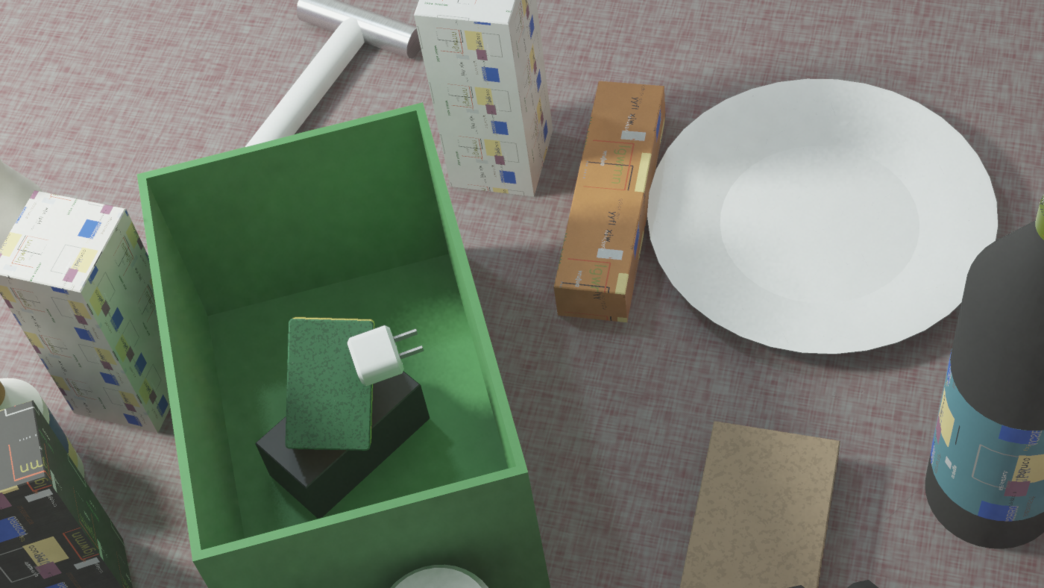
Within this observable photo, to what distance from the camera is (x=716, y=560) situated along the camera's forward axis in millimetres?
1094

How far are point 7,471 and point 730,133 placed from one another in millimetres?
610

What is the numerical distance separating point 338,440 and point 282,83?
408mm

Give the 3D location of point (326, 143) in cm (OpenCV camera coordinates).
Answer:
(-13.4, -10.3, 115.4)

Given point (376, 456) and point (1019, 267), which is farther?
point (376, 456)

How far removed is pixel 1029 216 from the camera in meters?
1.257

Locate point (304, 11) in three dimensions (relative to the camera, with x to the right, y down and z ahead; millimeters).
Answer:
(-184, -239, 1425)

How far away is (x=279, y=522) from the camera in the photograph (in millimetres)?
1168

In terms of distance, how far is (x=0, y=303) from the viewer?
1.305 m

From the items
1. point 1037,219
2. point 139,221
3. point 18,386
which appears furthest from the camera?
point 139,221

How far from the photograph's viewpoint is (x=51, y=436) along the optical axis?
104.3 centimetres

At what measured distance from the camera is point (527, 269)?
50.16 inches

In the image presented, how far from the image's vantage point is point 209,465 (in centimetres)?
108.8

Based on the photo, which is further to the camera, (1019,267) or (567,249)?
(567,249)

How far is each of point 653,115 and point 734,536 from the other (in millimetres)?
358

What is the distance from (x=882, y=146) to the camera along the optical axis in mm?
1298

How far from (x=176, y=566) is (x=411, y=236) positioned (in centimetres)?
29.5

